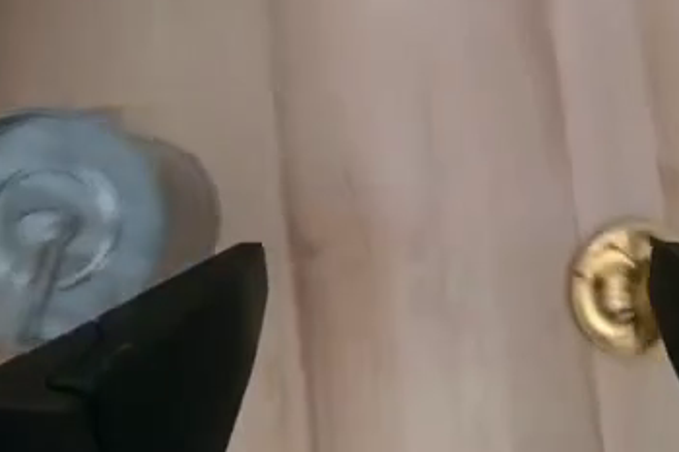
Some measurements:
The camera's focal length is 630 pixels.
<question>Is the cylinder at 55,227's center x pixel coordinate greater than the brass stick at 615,288's?</question>
<answer>no</answer>
<question>If a robot misplaced the brass stick at 615,288 onto the cylinder at 55,227's location, which direction in the image fixes it, right or left?</question>
<answer>right</answer>
